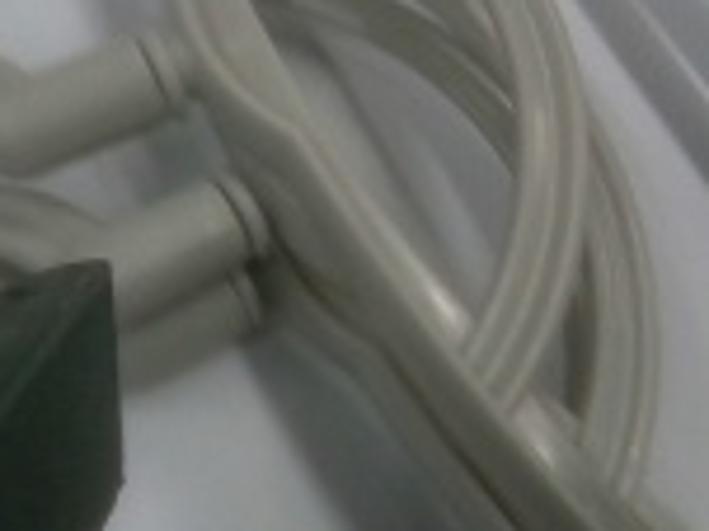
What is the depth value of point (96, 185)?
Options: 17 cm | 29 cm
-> 17 cm
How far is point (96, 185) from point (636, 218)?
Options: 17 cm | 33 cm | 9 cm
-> 9 cm
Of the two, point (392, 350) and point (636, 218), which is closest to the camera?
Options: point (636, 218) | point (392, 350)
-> point (392, 350)
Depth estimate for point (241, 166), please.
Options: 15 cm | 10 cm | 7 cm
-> 15 cm
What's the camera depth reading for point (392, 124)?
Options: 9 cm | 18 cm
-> 18 cm
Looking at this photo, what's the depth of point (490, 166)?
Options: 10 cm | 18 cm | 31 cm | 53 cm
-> 18 cm
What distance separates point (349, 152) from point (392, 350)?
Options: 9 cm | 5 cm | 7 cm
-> 5 cm
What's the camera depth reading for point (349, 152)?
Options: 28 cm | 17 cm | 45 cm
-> 17 cm
